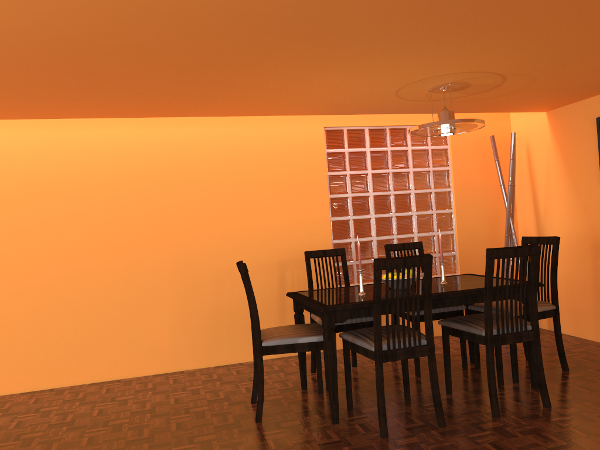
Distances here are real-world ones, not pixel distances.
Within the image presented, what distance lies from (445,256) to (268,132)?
1752mm

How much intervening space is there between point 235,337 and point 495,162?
7.97ft

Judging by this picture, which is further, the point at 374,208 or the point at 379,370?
the point at 374,208

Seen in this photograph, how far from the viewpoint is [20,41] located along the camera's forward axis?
1.90m

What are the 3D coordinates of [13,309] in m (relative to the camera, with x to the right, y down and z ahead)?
(-1.89, 0.55, 3.42)

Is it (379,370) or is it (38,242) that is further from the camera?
(38,242)

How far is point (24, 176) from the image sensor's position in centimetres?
346

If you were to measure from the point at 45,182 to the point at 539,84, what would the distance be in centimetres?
322

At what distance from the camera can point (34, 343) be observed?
3451 millimetres

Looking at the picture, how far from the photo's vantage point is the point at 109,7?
167 centimetres

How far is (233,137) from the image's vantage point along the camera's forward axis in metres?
3.82

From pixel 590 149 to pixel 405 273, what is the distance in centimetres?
177

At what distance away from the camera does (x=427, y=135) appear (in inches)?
125

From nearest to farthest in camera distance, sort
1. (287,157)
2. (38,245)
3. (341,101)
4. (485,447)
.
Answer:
(485,447)
(341,101)
(38,245)
(287,157)

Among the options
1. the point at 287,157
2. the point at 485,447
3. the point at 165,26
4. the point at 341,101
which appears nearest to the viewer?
the point at 165,26

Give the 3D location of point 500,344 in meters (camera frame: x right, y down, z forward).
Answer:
(0.97, 0.58, 2.51)

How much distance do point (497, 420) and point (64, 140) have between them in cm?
312

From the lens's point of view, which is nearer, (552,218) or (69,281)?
(69,281)

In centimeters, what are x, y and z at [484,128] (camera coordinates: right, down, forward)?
(155, -81, 436)

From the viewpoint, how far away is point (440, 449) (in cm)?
216

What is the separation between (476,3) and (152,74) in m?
1.42

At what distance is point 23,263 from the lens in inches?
136

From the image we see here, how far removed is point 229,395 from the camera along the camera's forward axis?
10.1ft
